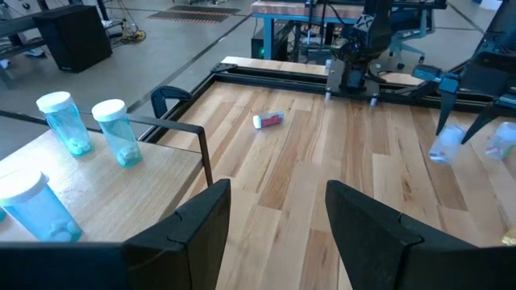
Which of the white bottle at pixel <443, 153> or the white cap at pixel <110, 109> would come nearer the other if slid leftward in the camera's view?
the white bottle
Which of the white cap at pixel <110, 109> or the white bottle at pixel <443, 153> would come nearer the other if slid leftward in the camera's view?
the white bottle
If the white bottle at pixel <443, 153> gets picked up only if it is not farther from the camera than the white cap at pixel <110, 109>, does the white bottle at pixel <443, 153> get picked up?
no
